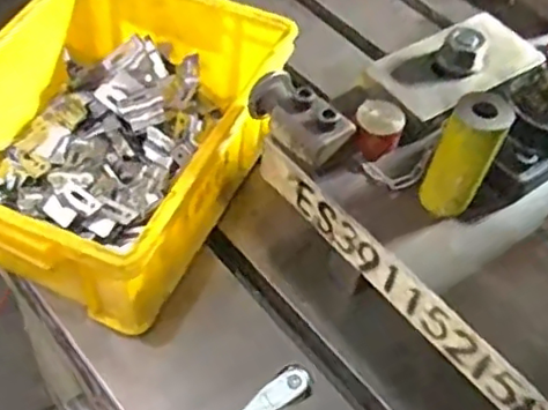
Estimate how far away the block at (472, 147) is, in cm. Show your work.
Edges: (495, 92), (431, 215)
Actual span ≈ 10.4 cm
Span in the image = √((495 - 431)² + (215 - 92)²) = 139 px
Focal length ≈ 690 px
Distance = focal length × actual span / span in the image = 690 × 10.4 / 139 = 51.6 cm
